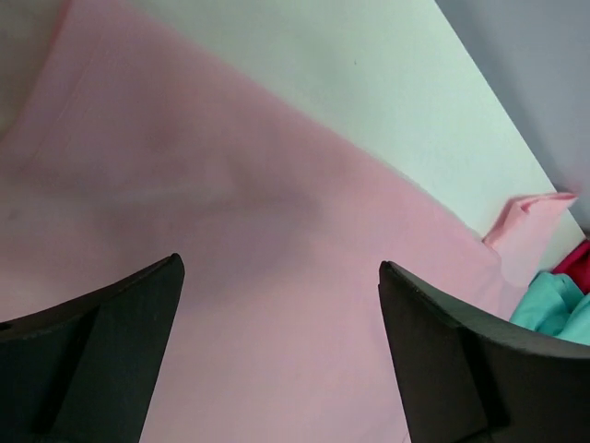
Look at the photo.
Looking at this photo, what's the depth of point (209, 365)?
8.6in

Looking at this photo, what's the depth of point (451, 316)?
3.5in

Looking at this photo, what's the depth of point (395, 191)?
9.5in

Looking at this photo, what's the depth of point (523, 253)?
16.2in

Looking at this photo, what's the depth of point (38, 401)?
2.7in

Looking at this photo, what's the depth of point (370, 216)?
9.4in

